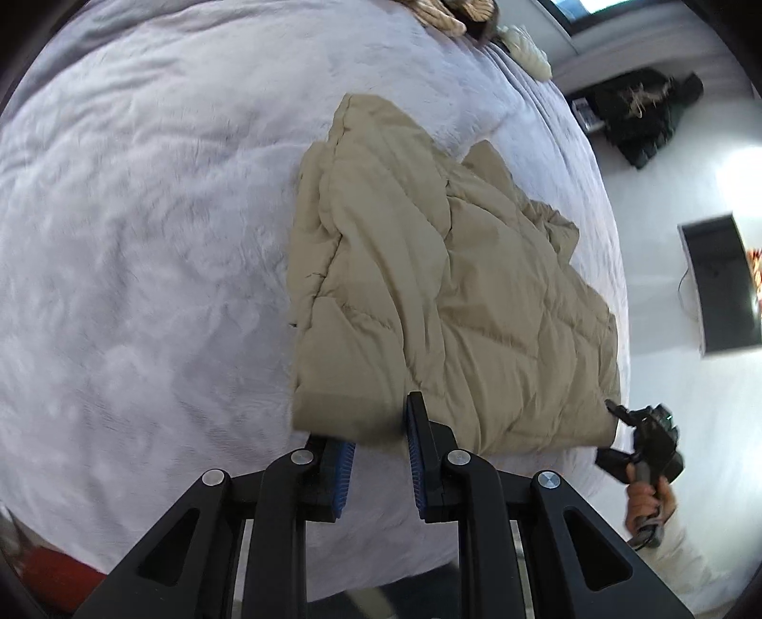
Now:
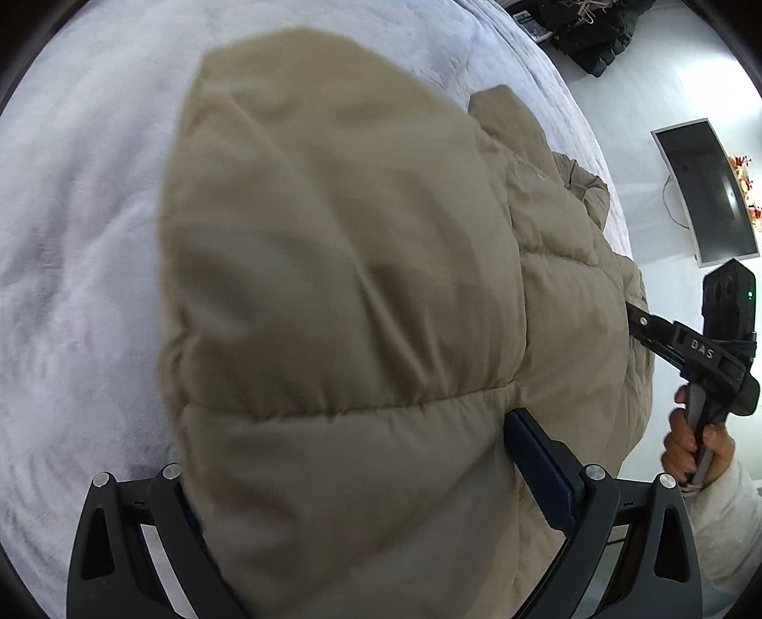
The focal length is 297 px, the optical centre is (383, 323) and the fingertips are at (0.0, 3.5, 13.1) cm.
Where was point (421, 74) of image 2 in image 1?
[446, 132]
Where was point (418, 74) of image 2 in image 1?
[444, 131]
